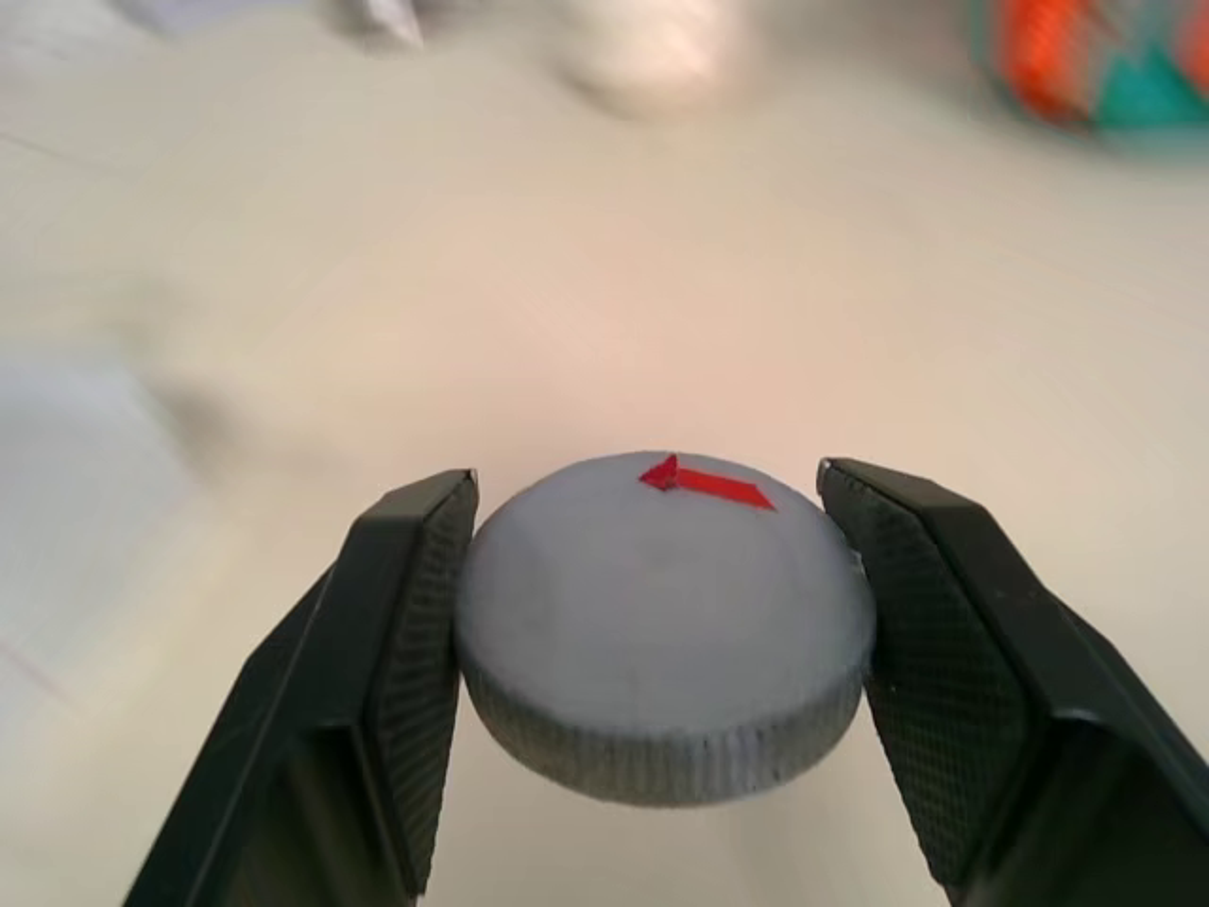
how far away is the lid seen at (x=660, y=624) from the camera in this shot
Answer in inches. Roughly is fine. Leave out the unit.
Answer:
3
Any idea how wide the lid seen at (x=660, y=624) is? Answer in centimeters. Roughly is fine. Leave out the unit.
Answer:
4
